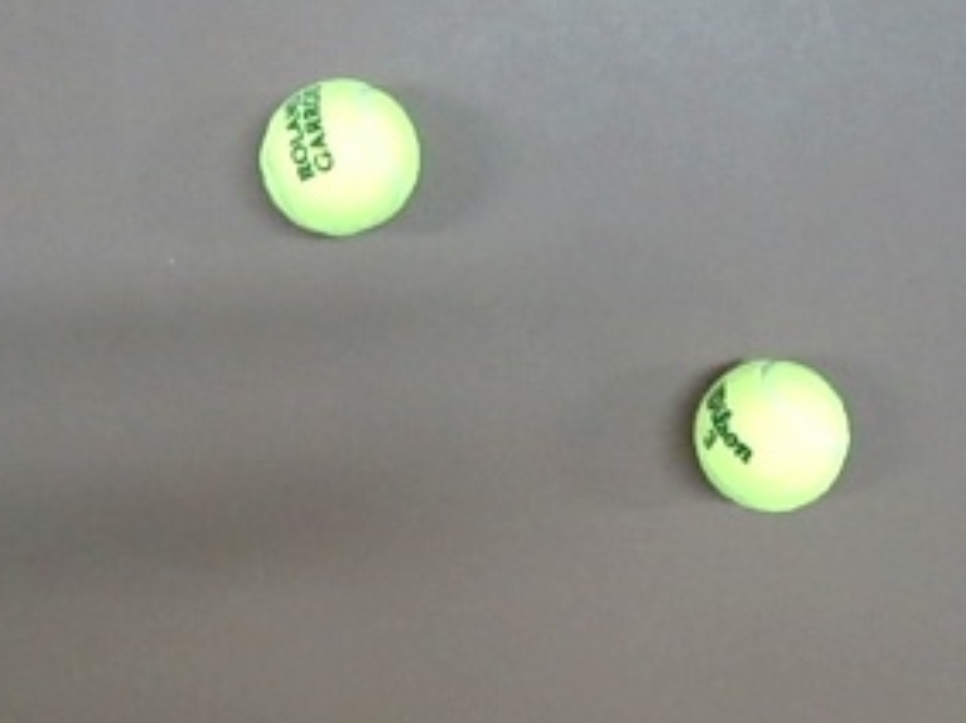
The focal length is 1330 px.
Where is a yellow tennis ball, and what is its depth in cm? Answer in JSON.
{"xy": [336, 161], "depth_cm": 54.9}
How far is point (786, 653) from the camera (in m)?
0.649
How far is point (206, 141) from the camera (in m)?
0.610
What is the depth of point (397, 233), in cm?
61.7
